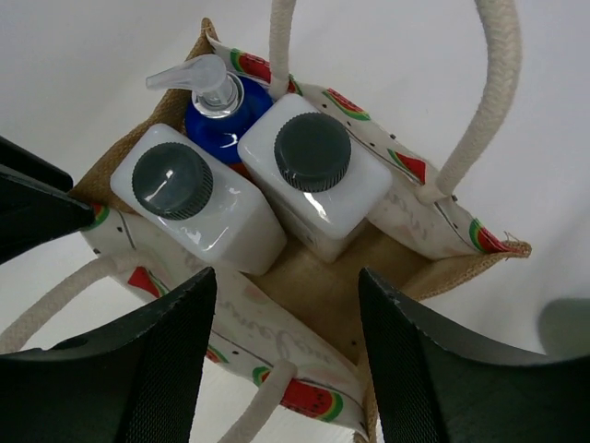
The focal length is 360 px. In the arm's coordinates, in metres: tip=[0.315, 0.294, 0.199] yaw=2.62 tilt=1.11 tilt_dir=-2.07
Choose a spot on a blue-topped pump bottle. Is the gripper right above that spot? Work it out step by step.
Blue-topped pump bottle: pixel (214, 111)
Spot straight below the gripper: (298, 293)
Offset right in the image ≈ -0.040 m
Offset up in the image ≈ 0.087 m
Image right, in the arm's axes = (cos(yaw), sin(yaw)) = (cos(2.62), sin(2.62)) = (-0.867, 0.498)
Image up, in the arm's axes = (-sin(yaw), cos(yaw)) = (-0.498, -0.867)
Move = offset right · image right + offset up · image up = -0.040 · (-0.867, 0.498) + 0.087 · (-0.498, -0.867) = (-0.009, -0.095) m
Target = tip + move = (0.315, 0.294) + (-0.009, -0.095) = (0.306, 0.199) m
Distance to move = √((-0.009)² + (-0.095)²) = 0.095 m
Lined up (within 0.02 m)? 0.095 ≥ 0.02, so no
